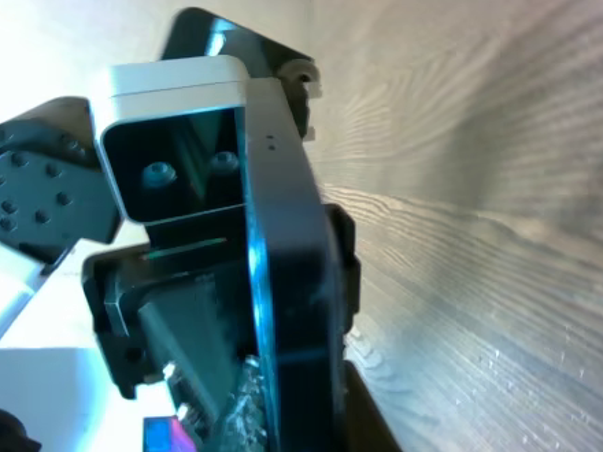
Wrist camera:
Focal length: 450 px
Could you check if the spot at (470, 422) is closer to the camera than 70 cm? Yep
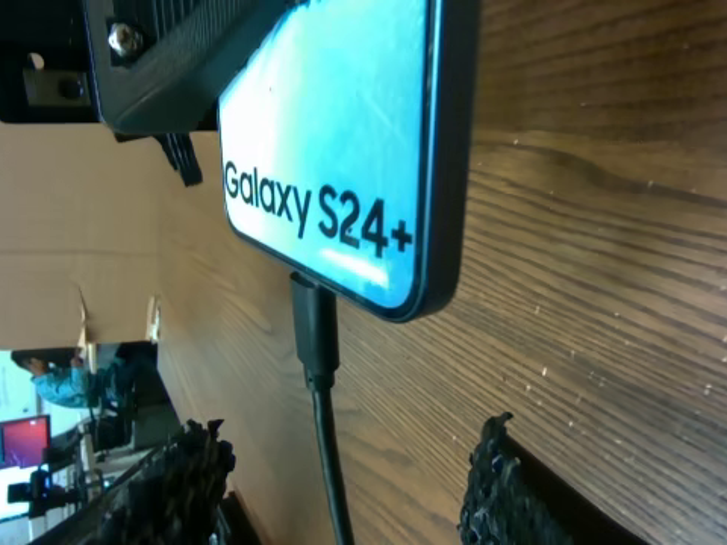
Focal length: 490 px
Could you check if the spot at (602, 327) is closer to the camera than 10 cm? Nope
